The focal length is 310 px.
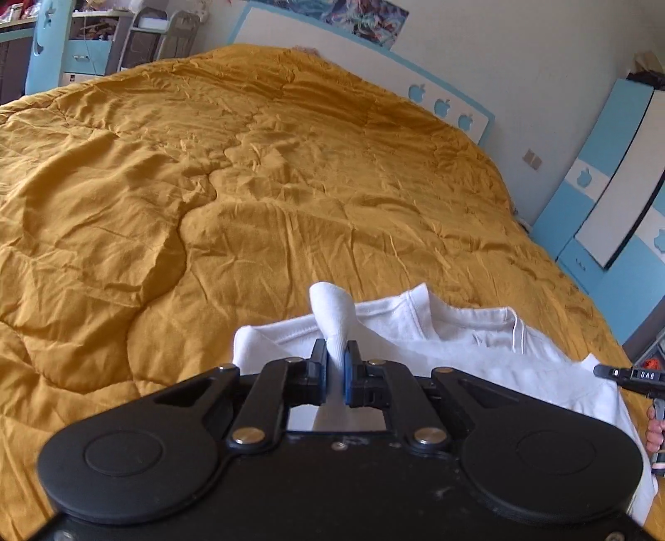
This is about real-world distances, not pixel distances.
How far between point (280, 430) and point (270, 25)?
5.601 feet

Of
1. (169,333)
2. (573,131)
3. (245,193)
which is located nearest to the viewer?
(169,333)

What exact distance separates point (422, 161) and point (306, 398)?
1215 mm

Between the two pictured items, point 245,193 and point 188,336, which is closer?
point 188,336

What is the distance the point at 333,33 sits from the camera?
1238 mm

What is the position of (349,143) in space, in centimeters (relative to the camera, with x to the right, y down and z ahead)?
(2.6, -36.7, 85.5)

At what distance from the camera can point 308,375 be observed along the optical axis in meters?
0.103

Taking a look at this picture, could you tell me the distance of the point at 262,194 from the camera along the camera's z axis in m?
0.325

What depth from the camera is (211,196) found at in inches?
11.34

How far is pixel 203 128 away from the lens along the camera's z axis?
1.506 feet

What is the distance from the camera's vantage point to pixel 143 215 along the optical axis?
0.684 ft

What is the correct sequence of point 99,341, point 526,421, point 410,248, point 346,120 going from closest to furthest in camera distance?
point 526,421 < point 99,341 < point 410,248 < point 346,120

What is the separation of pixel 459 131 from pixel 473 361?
59.87 inches

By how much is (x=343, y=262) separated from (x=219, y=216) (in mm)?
123

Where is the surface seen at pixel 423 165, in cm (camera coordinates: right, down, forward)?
(32.1, -40.2, 113.1)

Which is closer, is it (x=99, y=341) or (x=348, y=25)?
(x=99, y=341)

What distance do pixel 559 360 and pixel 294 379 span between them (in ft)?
1.352

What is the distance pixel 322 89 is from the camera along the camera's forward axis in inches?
41.83

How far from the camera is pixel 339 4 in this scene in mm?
1155

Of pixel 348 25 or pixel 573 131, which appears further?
pixel 573 131

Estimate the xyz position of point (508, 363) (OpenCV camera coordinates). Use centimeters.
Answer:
(17.3, 9.6, 27.5)

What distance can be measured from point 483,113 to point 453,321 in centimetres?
171.8

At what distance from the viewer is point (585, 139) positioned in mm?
1606
